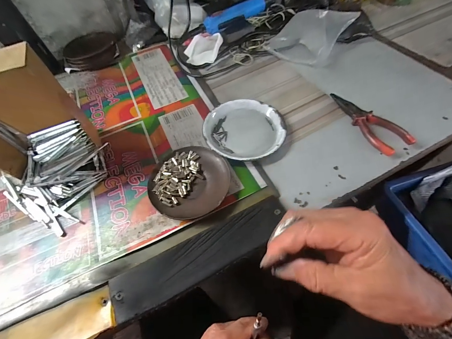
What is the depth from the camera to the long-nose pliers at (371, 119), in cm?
36.0
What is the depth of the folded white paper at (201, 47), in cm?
48.9
